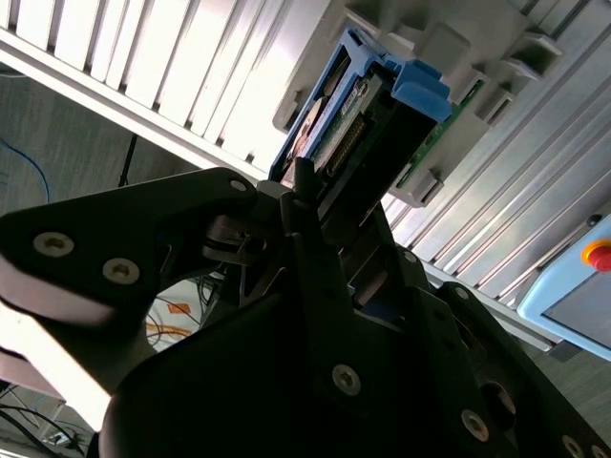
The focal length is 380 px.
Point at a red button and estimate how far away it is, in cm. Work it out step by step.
Location: (599, 258)
Endpoints: (599, 247), (599, 271)
Size in the image = 271 - 247 = 24 px
Real size ≈ 2.7 cm
Distance from the camera = focal length · real size / size in the image = 380 · 2.7 / 24 = 42.8 cm
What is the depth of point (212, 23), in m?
0.38
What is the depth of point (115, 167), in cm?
137.4
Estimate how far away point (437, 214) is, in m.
0.47
